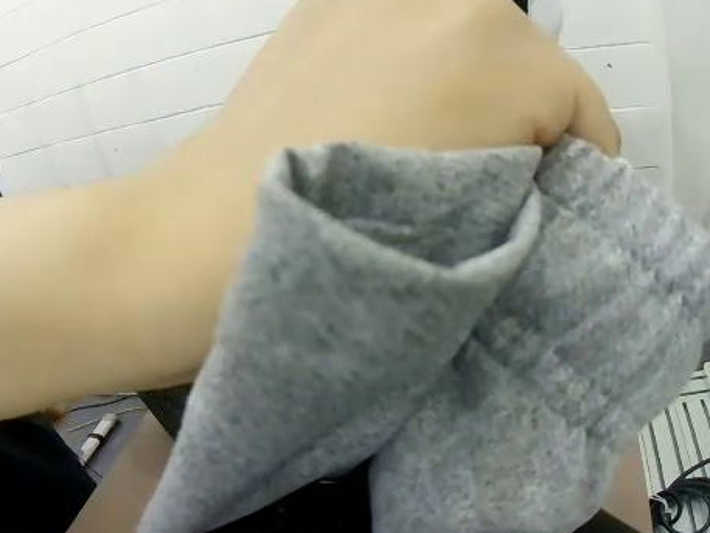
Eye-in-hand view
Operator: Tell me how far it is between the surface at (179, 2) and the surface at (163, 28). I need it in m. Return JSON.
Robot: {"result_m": 0.10}
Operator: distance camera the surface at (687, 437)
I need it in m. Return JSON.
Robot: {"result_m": 0.62}
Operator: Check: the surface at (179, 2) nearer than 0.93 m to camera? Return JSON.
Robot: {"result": false}
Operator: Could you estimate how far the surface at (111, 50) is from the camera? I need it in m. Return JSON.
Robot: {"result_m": 1.62}
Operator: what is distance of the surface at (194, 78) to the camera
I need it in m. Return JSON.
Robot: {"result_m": 1.64}
